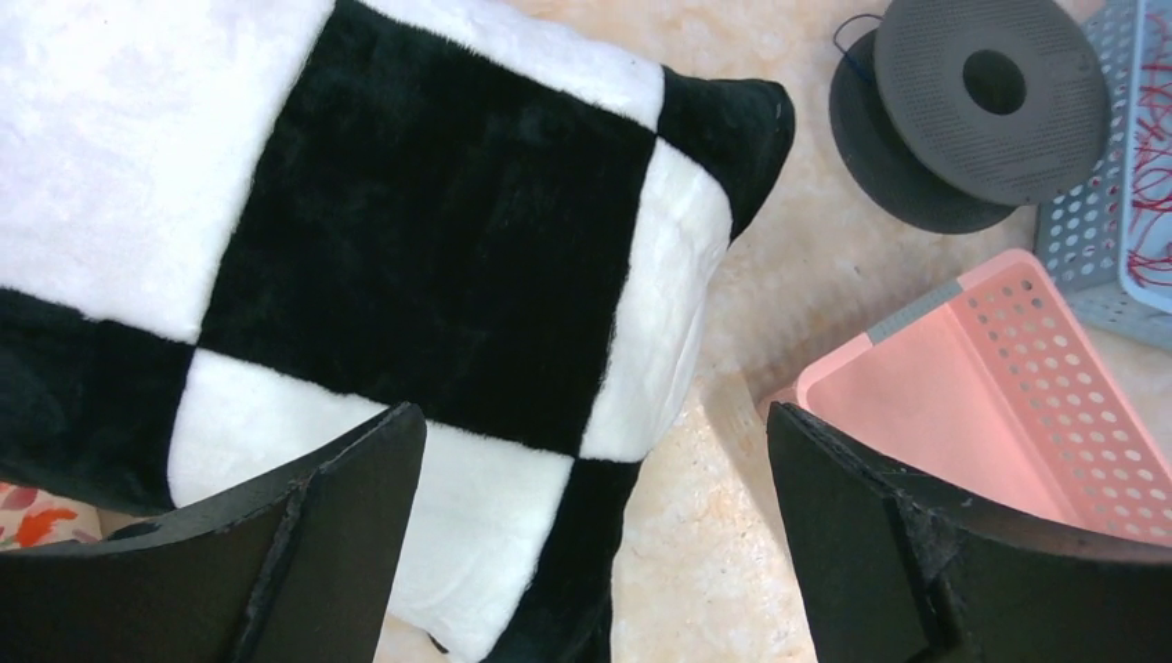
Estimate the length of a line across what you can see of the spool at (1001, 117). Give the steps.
Real span ≈ 20.7 cm
Edge pixels: (831, 117), (1109, 117)
Apparent span = 1109 - 831 = 278 px
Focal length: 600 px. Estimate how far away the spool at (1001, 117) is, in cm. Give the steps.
Distance from the camera = focal length × real span / apparent span = 600 × 20.7 / 278 = 44.7 cm
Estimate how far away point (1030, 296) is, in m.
0.417
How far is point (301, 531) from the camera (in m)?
0.084
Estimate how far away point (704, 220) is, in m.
0.308
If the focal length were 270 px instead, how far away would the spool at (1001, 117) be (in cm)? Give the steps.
Distance from the camera = focal length × real span / apparent span = 270 × 20.7 / 278 = 20.1 cm
